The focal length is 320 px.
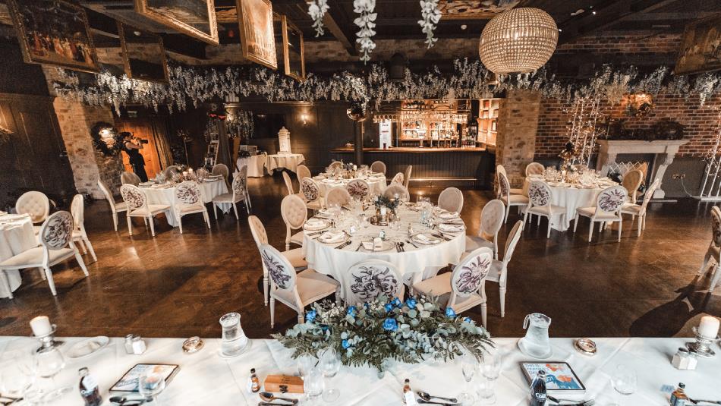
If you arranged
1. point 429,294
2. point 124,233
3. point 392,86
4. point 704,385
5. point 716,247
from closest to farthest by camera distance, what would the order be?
point 704,385 → point 429,294 → point 716,247 → point 124,233 → point 392,86

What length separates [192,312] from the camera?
350 centimetres

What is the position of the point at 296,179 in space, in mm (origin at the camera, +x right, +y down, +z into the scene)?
(-2382, -874, 11828)

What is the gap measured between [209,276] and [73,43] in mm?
3112

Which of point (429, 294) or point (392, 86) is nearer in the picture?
point (429, 294)

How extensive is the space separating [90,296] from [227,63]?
21.5 feet

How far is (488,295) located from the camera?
370cm

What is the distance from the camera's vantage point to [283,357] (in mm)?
1761

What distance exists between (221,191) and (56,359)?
5.78 meters

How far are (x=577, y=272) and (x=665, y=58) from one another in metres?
5.13

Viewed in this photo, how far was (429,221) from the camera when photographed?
362 centimetres

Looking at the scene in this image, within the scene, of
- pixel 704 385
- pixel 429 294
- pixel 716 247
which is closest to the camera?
pixel 704 385

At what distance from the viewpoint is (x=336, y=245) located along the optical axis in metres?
3.13

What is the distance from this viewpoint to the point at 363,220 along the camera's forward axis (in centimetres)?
372

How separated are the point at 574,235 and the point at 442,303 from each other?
4.11 metres

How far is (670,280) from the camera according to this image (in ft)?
13.1

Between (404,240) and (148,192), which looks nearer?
(404,240)

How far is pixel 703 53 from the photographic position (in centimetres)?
387

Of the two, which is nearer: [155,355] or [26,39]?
[155,355]

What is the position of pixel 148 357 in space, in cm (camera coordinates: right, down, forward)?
(-118, 86, 177)

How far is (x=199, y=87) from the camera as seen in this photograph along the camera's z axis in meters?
7.32

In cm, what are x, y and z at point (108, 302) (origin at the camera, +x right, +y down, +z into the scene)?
(-297, 117, 375)

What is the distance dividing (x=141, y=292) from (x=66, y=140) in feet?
24.8
